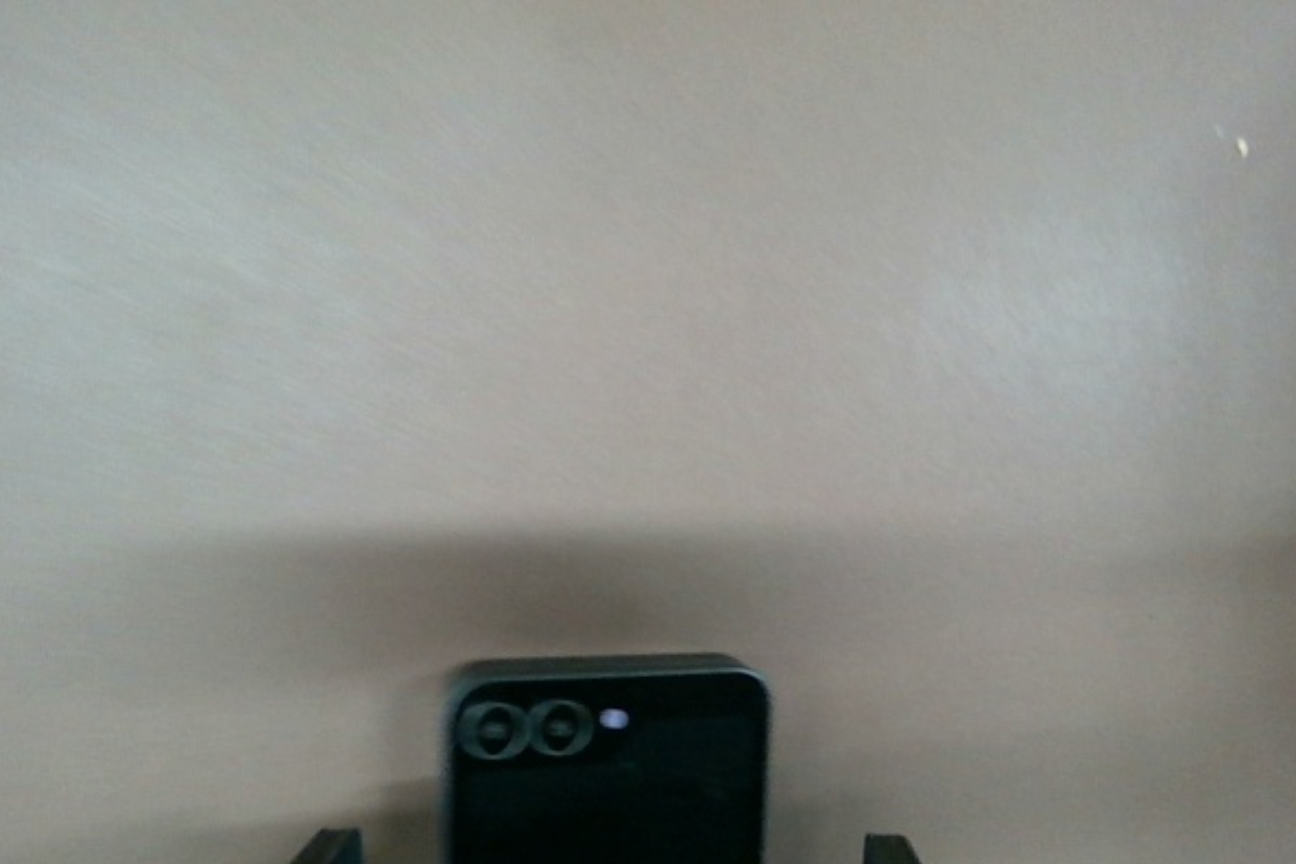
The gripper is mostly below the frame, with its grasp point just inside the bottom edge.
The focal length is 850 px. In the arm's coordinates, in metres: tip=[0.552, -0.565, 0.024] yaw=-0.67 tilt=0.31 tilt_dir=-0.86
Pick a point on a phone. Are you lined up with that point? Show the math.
Phone: pixel (605, 775)
Where the gripper would land: (614, 852)
Gap right in the image: about -0.003 m
Gap up in the image: about 0.020 m
Image right, in the arm's axes = (cos(yaw), sin(yaw)) = (cos(-0.67), sin(-0.67)) = (0.784, -0.621)
Image up, in the arm's axes = (-sin(yaw), cos(yaw)) = (0.621, 0.784)
Move = gap right * image right + gap up * image up = -0.003 * (0.784, -0.621) + 0.020 * (0.621, 0.784) = (0.010, 0.018) m
Goal = tip + move = (0.552, -0.565) + (0.010, 0.018) = (0.562, -0.547) m
Length of the move = sqrt(0.010^2 + 0.018^2) = 0.021 m
Lined up (within 0.02 m)? 0.021 >= 0.02, so no
